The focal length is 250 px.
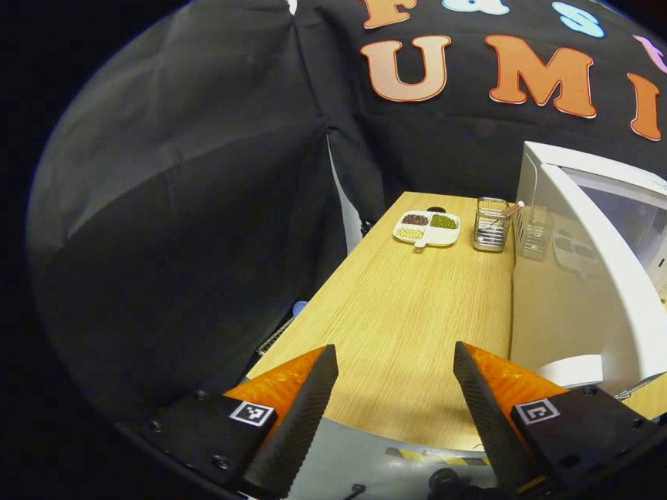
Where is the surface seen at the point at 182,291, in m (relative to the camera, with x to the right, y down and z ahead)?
(-0.432, 0.128, 0.588)

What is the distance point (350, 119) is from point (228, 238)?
2.255 ft

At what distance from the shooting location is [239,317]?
80.1 centimetres

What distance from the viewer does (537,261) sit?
0.238m

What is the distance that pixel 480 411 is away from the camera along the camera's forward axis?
0.070 meters

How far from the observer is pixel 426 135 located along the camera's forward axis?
2.377 ft

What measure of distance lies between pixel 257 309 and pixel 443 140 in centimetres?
95.0

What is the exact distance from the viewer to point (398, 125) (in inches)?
29.92

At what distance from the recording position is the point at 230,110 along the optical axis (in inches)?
20.90

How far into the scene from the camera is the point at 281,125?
0.696 metres

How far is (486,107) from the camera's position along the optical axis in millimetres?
533

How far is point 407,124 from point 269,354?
0.862 m

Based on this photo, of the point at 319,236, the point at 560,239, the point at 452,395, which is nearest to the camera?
the point at 560,239

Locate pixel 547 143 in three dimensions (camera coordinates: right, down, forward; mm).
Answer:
(646, -395, 486)

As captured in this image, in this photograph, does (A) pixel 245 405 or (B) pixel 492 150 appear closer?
(A) pixel 245 405

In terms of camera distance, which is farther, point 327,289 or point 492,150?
point 492,150

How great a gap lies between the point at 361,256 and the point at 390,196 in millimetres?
606

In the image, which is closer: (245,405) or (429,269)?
(245,405)

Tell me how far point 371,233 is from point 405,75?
0.620 m

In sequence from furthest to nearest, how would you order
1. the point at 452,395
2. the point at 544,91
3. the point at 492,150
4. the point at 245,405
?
1. the point at 492,150
2. the point at 544,91
3. the point at 452,395
4. the point at 245,405

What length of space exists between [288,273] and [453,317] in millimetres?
721

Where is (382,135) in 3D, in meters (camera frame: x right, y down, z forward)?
(0.168, -0.503, 0.841)

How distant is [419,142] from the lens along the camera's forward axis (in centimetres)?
76.0
